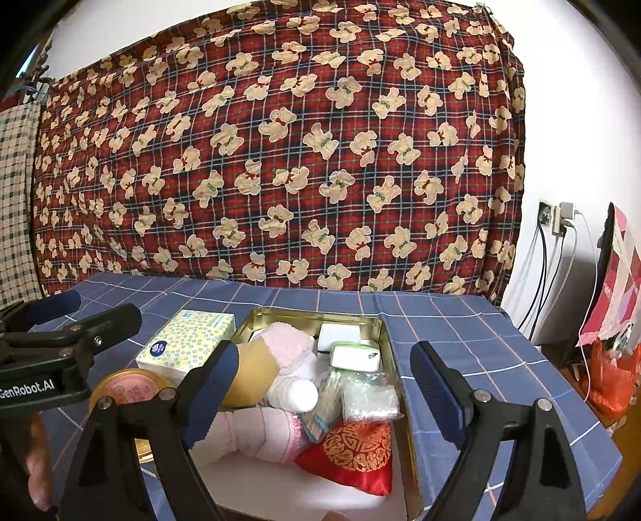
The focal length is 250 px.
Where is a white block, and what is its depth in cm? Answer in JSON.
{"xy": [341, 333], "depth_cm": 34.0}
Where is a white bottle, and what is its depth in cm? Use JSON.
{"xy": [295, 395], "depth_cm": 19.6}
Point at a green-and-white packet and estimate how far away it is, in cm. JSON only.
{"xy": [355, 356], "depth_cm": 24.5}
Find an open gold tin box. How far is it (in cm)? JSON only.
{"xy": [394, 378], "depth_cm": 23.9}
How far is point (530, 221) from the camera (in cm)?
51.3
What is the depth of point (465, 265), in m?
0.55
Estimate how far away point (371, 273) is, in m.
0.57
